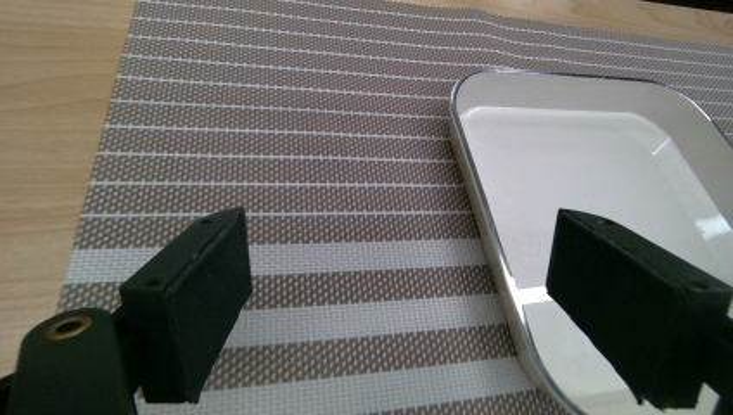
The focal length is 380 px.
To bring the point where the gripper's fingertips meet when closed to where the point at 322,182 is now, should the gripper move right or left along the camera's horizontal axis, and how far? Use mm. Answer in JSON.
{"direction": "left", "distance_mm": 27}

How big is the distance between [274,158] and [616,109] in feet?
0.635

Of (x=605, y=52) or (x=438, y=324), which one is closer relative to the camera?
(x=438, y=324)

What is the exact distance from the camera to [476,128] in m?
0.185

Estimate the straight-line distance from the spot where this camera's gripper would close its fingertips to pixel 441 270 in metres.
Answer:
0.040

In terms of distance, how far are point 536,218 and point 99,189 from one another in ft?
0.570

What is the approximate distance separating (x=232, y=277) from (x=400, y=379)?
70 millimetres

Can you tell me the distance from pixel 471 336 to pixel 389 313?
3.1cm

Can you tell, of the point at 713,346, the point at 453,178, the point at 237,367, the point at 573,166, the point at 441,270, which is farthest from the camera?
the point at 573,166

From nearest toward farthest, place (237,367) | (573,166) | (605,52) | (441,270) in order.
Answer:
(237,367) → (441,270) → (573,166) → (605,52)

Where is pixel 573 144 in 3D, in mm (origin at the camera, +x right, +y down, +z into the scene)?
(107, -33, 194)

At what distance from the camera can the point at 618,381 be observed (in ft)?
0.456

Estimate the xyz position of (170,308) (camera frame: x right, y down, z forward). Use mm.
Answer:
(-32, 16, 61)

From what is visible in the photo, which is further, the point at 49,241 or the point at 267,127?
the point at 267,127

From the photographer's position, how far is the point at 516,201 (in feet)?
0.553

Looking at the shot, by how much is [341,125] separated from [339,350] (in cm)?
9.5

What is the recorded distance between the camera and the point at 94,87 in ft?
0.491

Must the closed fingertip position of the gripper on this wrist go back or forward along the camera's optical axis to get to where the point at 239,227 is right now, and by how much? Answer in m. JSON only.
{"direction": "back", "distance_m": 0.026}

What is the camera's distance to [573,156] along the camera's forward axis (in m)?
0.190

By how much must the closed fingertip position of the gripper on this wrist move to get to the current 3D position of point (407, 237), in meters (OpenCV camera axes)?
(0.006, 0.004, 0.035)

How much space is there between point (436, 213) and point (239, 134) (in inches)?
3.45

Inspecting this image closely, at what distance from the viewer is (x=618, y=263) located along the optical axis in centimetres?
7.3

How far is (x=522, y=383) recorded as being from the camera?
0.430 feet

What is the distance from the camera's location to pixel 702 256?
178mm

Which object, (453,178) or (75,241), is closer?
(75,241)

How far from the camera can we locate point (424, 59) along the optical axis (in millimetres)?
201

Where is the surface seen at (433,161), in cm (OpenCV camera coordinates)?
(3.0, -2.1, 16.9)
